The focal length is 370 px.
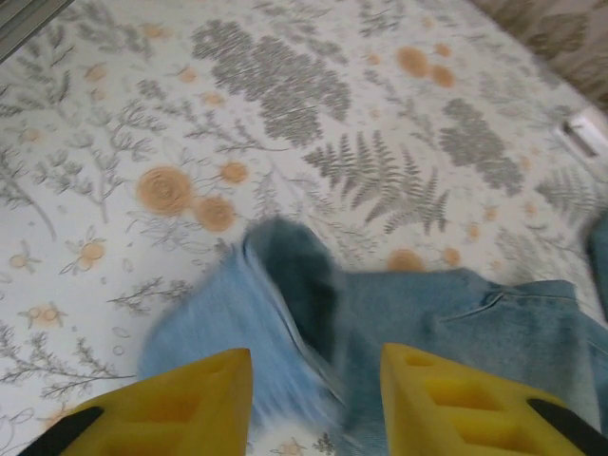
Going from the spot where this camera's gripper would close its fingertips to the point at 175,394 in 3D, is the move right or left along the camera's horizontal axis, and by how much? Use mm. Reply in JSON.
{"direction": "left", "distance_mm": 28}

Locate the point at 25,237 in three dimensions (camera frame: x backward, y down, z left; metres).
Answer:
(-0.240, 0.006, 0.185)

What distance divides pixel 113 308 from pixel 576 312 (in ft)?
1.313

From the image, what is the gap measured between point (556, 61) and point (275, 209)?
491 mm

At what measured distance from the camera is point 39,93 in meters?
0.266

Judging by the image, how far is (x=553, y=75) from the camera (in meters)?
0.504

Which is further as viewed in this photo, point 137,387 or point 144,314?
point 144,314

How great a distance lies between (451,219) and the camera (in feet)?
1.223

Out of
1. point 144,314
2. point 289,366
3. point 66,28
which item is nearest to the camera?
point 289,366

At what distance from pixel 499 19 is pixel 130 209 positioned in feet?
1.758

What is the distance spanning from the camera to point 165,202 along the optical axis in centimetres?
27.8

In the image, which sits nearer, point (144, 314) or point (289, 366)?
point (289, 366)

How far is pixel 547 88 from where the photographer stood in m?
0.491

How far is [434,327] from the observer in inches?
12.65

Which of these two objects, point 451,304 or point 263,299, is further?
point 451,304

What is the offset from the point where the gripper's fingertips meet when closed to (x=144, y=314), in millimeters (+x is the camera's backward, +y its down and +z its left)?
(-160, 25, 114)

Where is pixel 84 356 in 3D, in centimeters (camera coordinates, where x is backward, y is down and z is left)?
(-23.5, 8.2, 14.3)

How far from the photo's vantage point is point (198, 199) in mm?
287

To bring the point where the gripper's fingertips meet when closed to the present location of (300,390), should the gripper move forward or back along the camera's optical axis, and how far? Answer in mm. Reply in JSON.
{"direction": "forward", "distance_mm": 118}

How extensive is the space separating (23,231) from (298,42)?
0.284 m

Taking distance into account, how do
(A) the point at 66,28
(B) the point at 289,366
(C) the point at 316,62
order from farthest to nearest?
(C) the point at 316,62, (A) the point at 66,28, (B) the point at 289,366

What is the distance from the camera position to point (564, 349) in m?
0.340

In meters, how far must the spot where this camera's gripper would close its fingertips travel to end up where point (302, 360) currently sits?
0.118

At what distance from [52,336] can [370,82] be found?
1.145ft

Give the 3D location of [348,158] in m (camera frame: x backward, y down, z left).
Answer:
(-0.347, -0.066, -0.038)

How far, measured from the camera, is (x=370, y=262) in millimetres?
327

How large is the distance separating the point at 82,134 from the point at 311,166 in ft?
0.590
